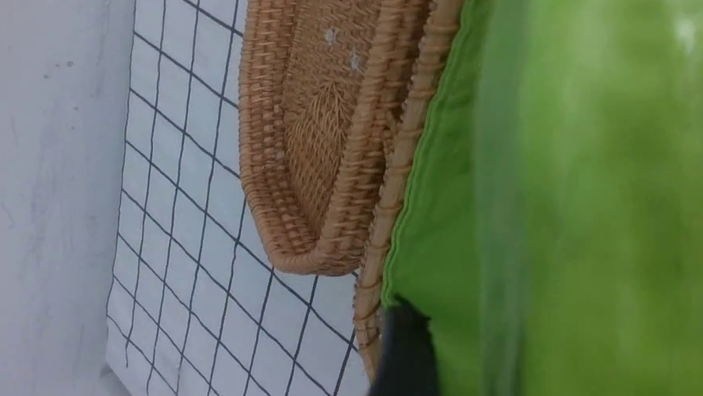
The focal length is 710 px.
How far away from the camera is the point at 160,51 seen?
552 mm

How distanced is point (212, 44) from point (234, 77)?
32 millimetres

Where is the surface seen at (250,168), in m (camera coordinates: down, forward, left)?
(-0.016, 0.385, 0.055)

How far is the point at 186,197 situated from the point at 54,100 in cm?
12.7

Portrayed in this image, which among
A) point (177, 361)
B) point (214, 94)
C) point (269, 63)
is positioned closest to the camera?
point (269, 63)

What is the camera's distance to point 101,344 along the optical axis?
0.707 metres

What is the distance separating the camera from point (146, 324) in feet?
2.190

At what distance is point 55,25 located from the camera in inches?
20.68

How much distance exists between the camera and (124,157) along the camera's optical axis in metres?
0.629

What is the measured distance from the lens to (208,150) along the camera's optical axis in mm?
533

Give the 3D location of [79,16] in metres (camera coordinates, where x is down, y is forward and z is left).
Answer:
(-0.138, 0.535, 0.207)

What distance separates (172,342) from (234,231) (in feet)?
0.540

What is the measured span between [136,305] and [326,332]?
27.5 cm

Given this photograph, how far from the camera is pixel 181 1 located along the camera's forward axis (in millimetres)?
517

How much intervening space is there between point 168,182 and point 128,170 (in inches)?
2.57

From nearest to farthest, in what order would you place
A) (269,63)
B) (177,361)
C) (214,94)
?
(269,63) < (214,94) < (177,361)

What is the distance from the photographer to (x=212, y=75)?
0.511 meters

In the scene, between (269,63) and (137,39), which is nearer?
(269,63)

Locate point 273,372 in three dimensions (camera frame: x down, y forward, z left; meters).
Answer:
(0.128, 0.528, 0.058)

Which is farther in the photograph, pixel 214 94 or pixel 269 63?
pixel 214 94

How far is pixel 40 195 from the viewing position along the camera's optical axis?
0.581 meters

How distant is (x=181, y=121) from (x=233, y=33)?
0.102m

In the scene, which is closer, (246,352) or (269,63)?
(269,63)
